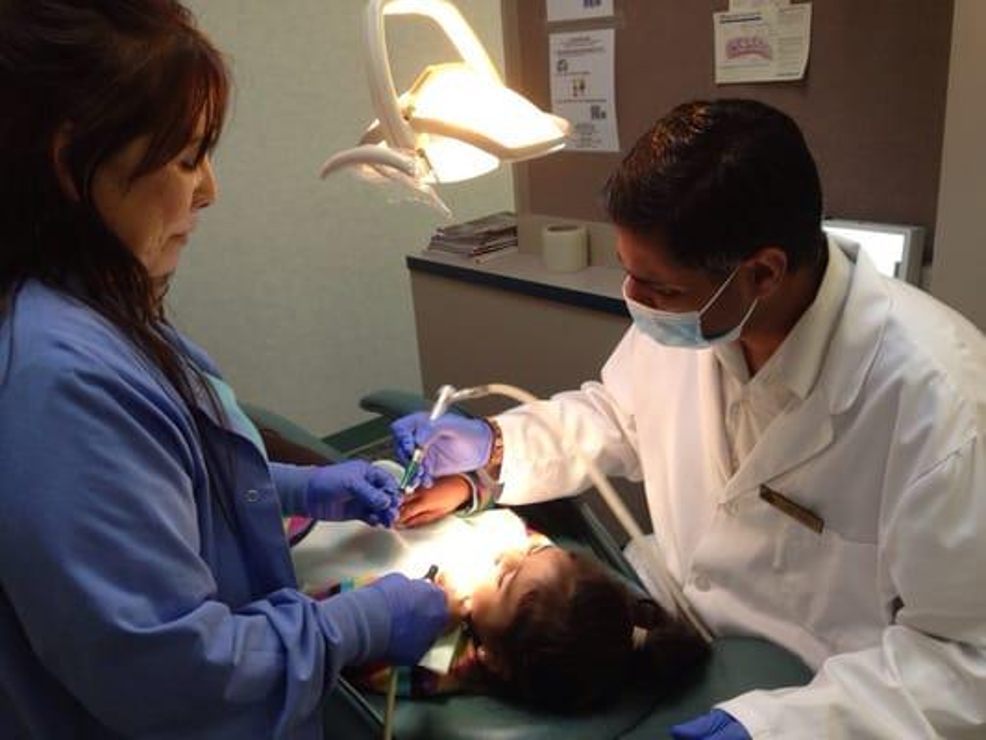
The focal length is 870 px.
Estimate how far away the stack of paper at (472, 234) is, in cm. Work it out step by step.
Edges: (428, 249), (518, 225)
Real span ≈ 27.5 cm
Apparent span = √((518 − 428)² + (249 − 225)²) = 93 px
Distance from the camera = focal length × real span / apparent span = 870 × 27.5 / 93 = 257.3 cm
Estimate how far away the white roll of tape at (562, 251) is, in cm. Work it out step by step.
Edges: (564, 223), (564, 273)
Real span ≈ 13.0 cm
Apparent span = 273 − 223 = 50 px
Distance from the camera = focal length × real span / apparent span = 870 × 13.0 / 50 = 226.2 cm
